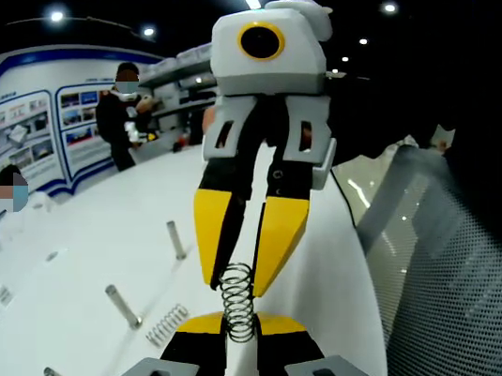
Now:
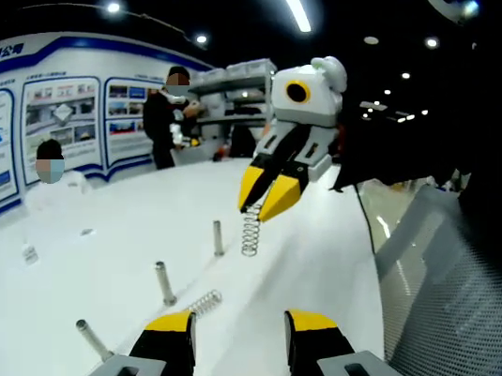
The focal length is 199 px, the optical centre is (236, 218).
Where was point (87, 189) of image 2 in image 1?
[52, 207]
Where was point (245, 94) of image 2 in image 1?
[199, 79]
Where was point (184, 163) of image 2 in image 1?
[144, 160]
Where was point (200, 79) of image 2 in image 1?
[151, 72]
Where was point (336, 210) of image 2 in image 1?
hidden
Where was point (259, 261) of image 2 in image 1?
hidden
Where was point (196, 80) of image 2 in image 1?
[147, 73]
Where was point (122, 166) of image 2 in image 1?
[85, 175]
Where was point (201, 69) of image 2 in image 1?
[151, 62]
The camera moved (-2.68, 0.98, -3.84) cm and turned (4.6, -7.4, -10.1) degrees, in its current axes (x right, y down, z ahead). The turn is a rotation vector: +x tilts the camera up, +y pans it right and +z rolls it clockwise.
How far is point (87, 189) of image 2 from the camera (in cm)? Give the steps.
Match in image 1: (52, 207)
Lens distortion: too large to triangulate
Estimated depth ≈ 104.1 cm
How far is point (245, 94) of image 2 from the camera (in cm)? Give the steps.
Match in image 1: (199, 79)
Lens distortion: too large to triangulate
Estimated depth ≈ 316.2 cm
